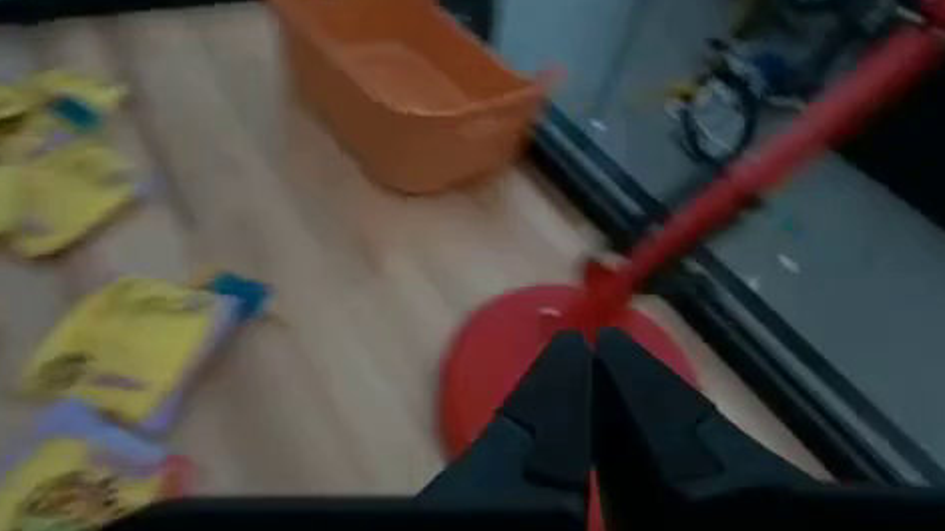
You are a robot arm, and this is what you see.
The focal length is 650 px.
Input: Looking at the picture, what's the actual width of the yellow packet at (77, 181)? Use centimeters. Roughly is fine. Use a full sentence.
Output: From the image, the width of the yellow packet at (77, 181) is estimated at 7 centimeters.
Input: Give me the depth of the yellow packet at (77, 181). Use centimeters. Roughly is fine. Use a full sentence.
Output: Seen from the camera, the yellow packet at (77, 181) lies at a depth of 38 centimeters.
